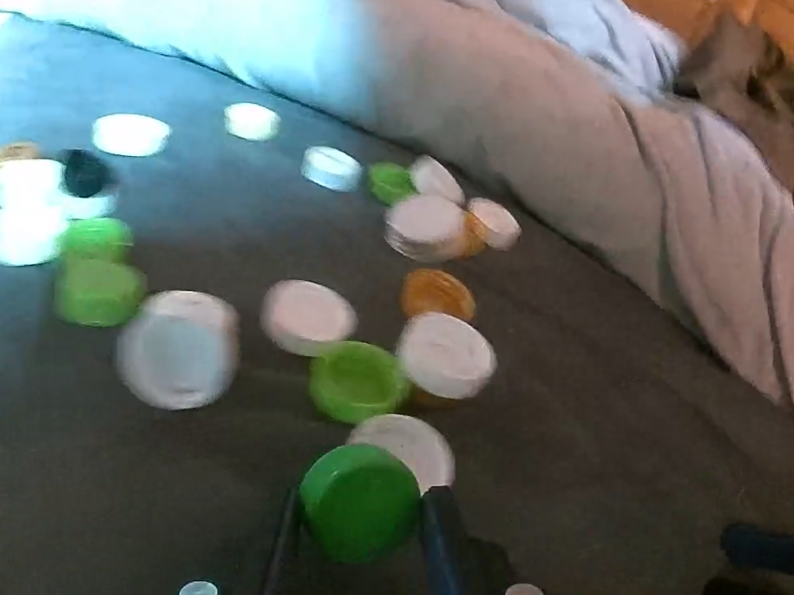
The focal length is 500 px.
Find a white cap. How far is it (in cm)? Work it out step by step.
Location: (307, 319)
Edges: (262, 308), (353, 330)
Span in the image = √((353 − 262)² + (330 − 308)²) = 94 px
Real span ≈ 3.4 cm
Depth = focal length × real span / span in the image = 500 × 3.4 / 94 = 18.1 cm
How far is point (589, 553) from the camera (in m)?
0.154
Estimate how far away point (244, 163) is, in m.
0.269
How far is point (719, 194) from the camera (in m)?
0.265
